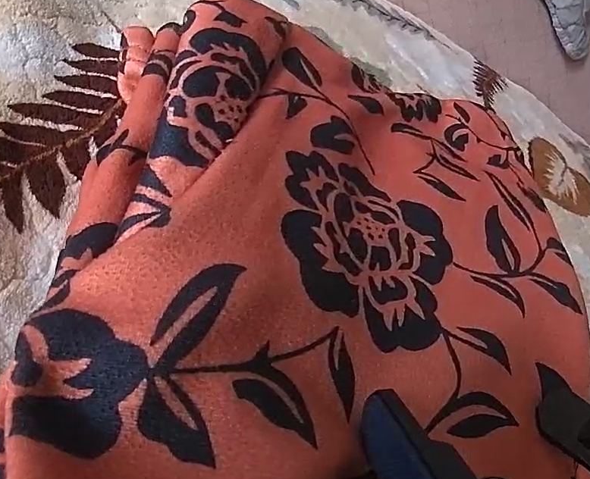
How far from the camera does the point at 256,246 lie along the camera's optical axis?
10.8cm

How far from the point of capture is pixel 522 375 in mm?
144

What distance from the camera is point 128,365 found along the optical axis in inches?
3.09

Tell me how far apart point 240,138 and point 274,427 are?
80mm

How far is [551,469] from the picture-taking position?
12.9 cm

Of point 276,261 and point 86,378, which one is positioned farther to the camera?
point 276,261

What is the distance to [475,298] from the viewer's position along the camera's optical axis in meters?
0.156

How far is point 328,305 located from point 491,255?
0.095 m

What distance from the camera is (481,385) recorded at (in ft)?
0.427

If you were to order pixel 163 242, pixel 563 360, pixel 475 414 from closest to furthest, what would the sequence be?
1. pixel 163 242
2. pixel 475 414
3. pixel 563 360

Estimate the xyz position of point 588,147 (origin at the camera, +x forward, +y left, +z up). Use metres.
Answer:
(0.642, -0.487, 0.153)

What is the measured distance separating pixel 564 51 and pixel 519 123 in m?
0.241

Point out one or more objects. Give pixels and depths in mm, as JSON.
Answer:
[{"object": "orange garment", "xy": [276, 280], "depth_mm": 107}]

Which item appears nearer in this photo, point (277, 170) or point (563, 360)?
point (277, 170)

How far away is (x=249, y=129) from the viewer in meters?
0.135

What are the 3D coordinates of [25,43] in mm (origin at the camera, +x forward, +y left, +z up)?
(175, 119, 94)

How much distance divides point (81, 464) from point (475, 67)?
0.568m

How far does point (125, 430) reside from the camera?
0.071 meters
